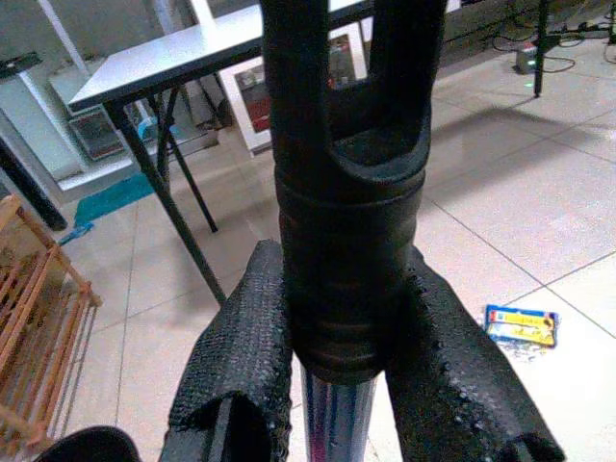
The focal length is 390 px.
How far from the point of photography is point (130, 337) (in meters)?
1.18

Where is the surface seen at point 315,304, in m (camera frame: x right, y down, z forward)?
(0.001, 0.015, 0.072)

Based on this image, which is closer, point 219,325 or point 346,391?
point 219,325

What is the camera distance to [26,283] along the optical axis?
118.7cm

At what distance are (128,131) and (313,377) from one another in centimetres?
77.2

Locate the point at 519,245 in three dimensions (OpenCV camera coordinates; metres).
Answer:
(0.585, 0.060, 1.070)

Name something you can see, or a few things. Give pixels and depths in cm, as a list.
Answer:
- black dustpan handle (351, 249): 6.2 cm

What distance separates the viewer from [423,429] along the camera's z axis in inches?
2.49

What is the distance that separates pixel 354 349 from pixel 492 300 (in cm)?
100.1

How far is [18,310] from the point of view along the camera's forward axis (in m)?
0.99

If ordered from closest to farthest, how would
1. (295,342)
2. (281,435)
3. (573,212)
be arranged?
1. (281,435)
2. (295,342)
3. (573,212)

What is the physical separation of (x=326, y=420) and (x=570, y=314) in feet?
3.25

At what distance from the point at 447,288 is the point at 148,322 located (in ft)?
4.20

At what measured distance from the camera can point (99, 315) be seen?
1.30m

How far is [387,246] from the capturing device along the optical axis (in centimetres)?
6.4

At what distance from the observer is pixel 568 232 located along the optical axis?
3.486 feet

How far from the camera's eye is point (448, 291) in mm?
76

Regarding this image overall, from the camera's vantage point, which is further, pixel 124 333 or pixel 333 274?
pixel 124 333
